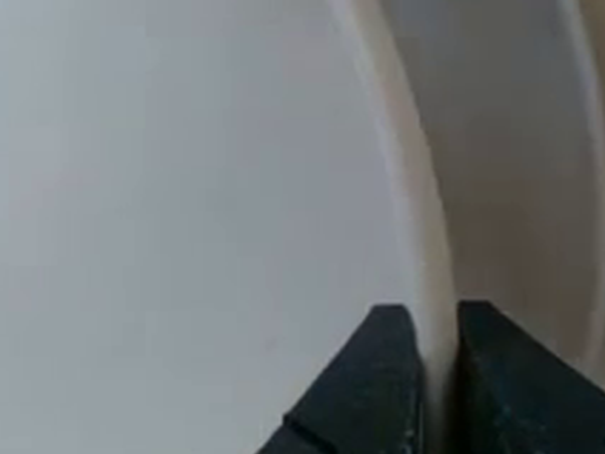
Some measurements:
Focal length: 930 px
the spot at <449, 289> depth (from camera):
9.7cm
the spot at <569, 335> camera range:
15.2cm
distance camera to the spot at <426, 309>:
9.5cm
distance camera to the spot at <495, 218>:
15.5cm
the spot at <432, 281> distance to camera:
9.6cm
the spot at <580, 152> observed depth:
14.7cm
measured depth of the spot at <592, 258>:
14.9cm
